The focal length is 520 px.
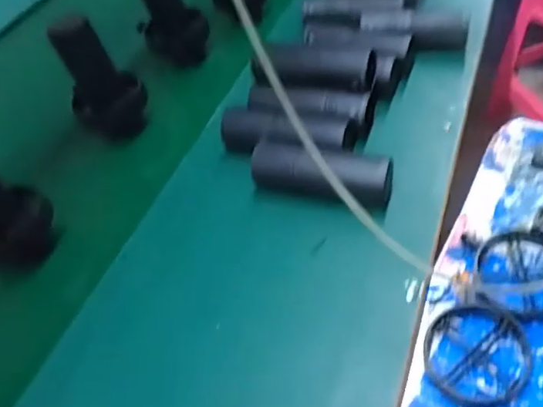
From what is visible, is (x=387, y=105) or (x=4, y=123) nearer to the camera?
(x=387, y=105)

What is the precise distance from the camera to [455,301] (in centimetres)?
52.5

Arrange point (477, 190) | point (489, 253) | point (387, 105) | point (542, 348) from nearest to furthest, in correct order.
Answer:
point (542, 348)
point (489, 253)
point (477, 190)
point (387, 105)

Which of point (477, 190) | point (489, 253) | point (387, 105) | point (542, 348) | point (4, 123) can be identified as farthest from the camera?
point (4, 123)

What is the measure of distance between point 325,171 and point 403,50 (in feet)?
1.167

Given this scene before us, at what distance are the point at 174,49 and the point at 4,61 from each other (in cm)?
34.6

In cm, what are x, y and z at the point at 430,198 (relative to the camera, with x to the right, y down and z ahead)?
(19.3, -0.6, 60.1)

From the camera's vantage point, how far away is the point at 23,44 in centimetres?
102.4

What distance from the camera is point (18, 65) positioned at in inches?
39.82

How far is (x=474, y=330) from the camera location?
1.644 feet

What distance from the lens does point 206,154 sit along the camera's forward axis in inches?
28.45

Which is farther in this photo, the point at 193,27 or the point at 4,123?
the point at 4,123

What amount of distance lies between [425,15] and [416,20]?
1.7cm

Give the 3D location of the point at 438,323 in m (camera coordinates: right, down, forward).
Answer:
(0.173, 0.123, 0.510)

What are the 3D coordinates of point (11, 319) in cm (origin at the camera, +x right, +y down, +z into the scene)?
(-38.1, 17.5, 85.0)

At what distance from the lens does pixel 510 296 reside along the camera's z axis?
1.666ft

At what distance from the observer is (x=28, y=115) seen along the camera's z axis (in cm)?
101.5

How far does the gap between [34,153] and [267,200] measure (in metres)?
0.577

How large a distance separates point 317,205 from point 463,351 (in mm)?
235

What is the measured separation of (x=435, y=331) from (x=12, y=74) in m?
0.871

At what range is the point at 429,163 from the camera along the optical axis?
64.1cm

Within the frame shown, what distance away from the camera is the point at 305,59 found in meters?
0.689

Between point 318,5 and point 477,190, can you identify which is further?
point 318,5
